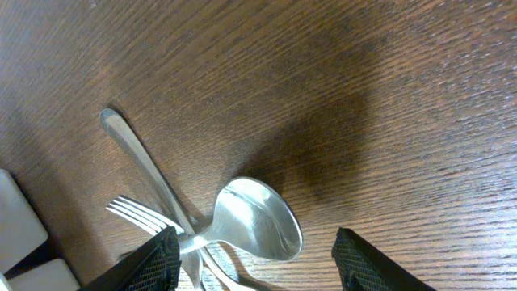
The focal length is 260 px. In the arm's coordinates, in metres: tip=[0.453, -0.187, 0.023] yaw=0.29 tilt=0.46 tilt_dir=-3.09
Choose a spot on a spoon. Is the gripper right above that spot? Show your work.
Spoon: pixel (255, 225)
Going straight down, the gripper lands at: (281, 206)
Error right in the picture ≈ -0.013 m
Error up in the picture ≈ -0.014 m
Picture right, in the arm's axes = (cos(yaw), sin(yaw)) = (cos(0.29), sin(0.29)) = (0.958, 0.286)
Picture up, in the arm's axes = (-sin(yaw), cos(yaw)) = (-0.286, 0.958)
Move = error right × picture right + error up × picture up = -0.013 × (0.958, 0.286) + (-0.014) × (-0.286, 0.958) = (-0.008, -0.017) m
New position = tip + move = (0.453, -0.187) + (-0.008, -0.017) = (0.445, -0.204) m
Length of the move = √((-0.008)² + (-0.017)²) = 0.019 m
Lined up (within 0.02 m)? 0.019 < 0.02, so yes
